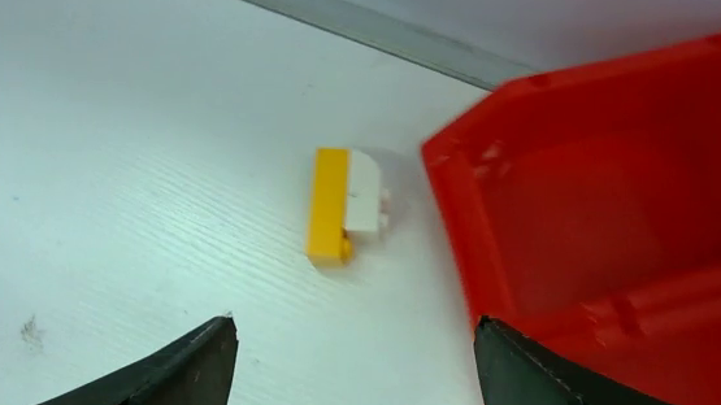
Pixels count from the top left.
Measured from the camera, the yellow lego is 11 inches away.
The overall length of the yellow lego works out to 3 inches.
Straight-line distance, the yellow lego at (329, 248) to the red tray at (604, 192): 7 inches.
